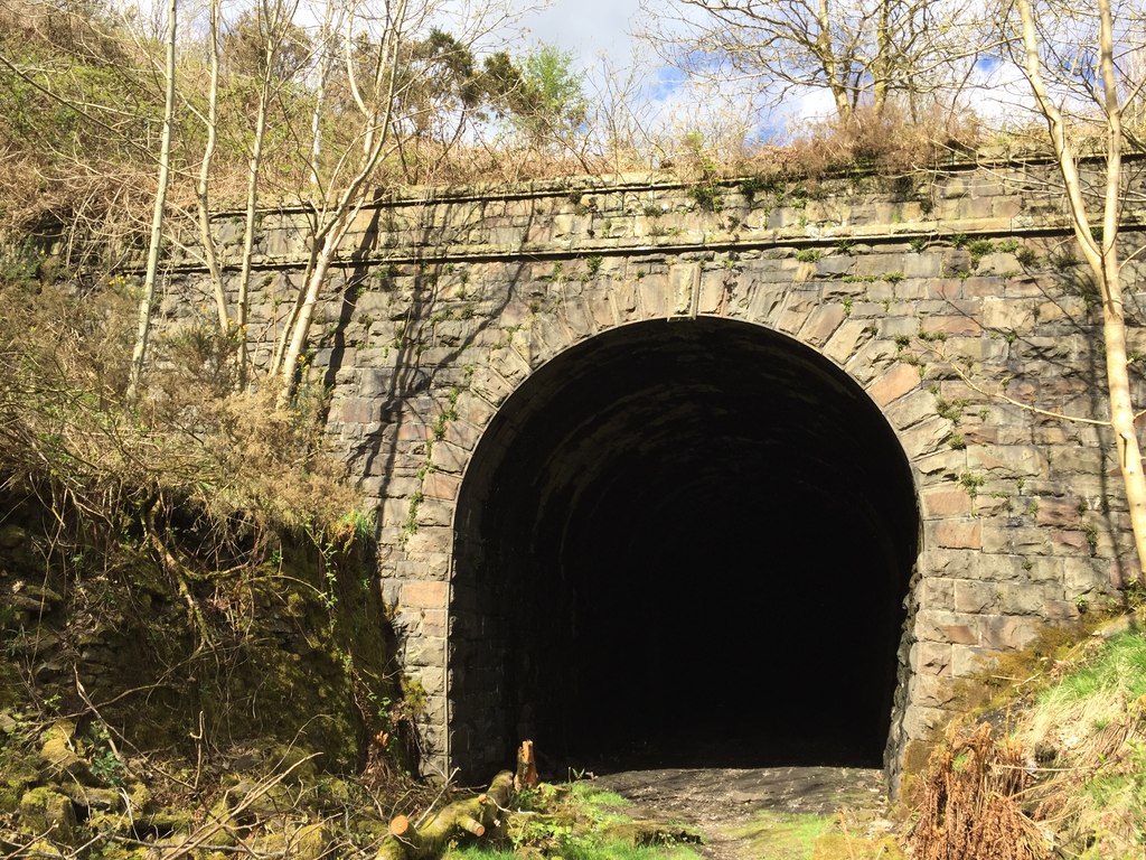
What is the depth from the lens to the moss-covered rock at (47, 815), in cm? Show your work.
Opposite edges: (19, 815), (75, 815)
Physical size across the line of sight ≈ 26.6 cm
Size in pixels = 75 - 19 = 56 px
Focal length ≈ 1020 px
Distance = focal length * physical size / size in pixels = 1020 * 26.6 / 56 = 484.5 cm
